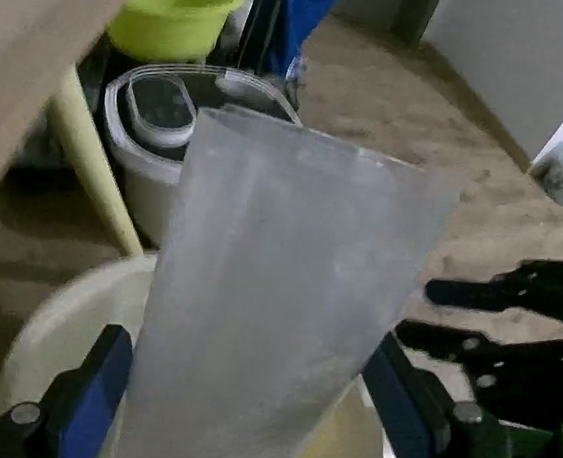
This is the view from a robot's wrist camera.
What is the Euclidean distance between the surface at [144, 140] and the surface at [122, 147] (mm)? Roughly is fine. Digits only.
42

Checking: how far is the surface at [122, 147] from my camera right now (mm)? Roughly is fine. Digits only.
652

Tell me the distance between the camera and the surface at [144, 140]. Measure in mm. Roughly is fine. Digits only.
668

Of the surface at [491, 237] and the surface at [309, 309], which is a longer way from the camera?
surface at [491, 237]

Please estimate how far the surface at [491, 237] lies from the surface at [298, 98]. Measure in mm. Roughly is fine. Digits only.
918

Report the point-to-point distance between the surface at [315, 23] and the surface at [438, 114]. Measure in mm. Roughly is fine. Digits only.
927

